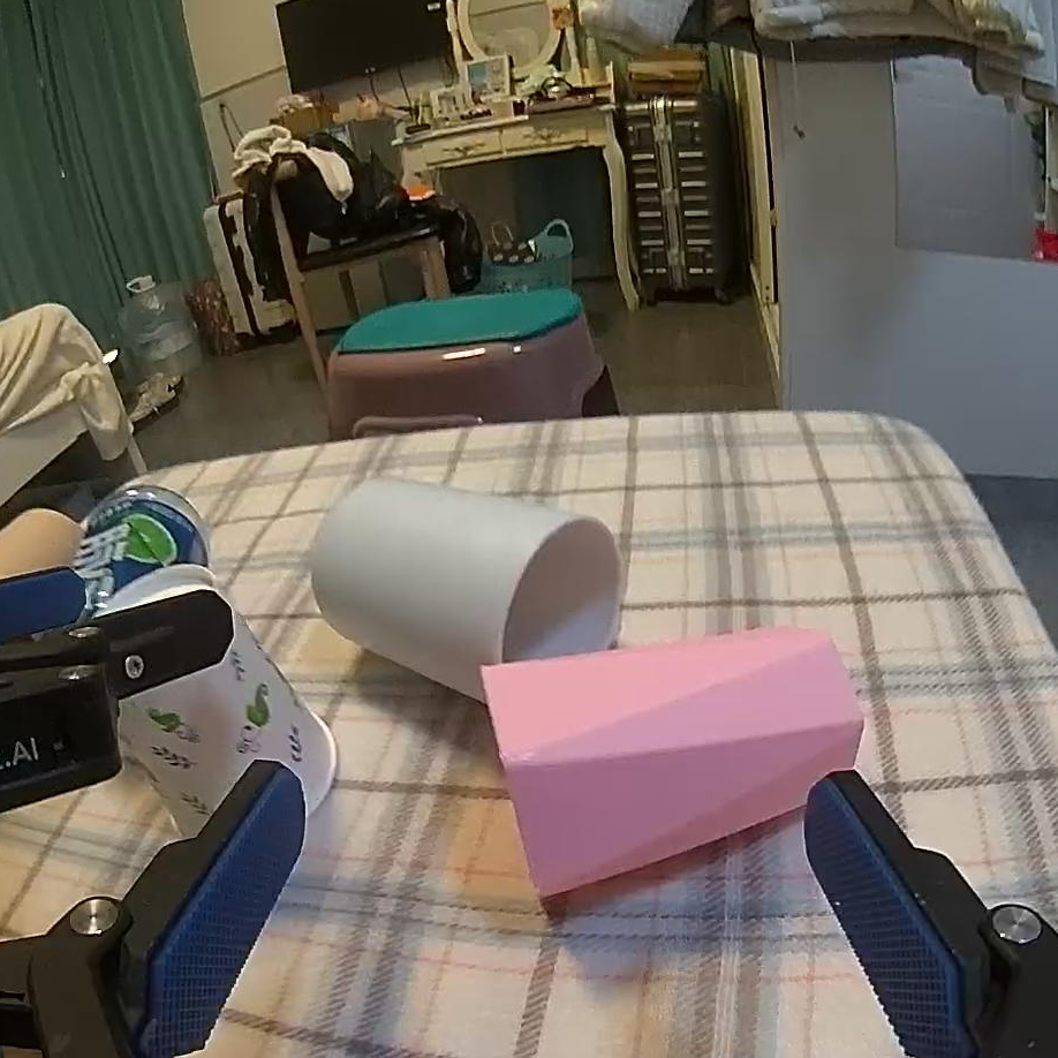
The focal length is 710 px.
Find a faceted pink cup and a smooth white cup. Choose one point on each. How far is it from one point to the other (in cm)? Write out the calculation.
Faceted pink cup: pixel (673, 748), depth ≈ 16.4 cm
Smooth white cup: pixel (467, 589), depth ≈ 21.4 cm
Difference across the image ≈ 6.6 cm
Depth difference = 21.4 - 16.4 = 5.0 cm
Total distance = √(difference across the image² + depth difference²) = √(6.6² + 5.0²) = 8.3 cm
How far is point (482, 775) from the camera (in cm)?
23.1
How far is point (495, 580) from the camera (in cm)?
20.9
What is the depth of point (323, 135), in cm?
172.6
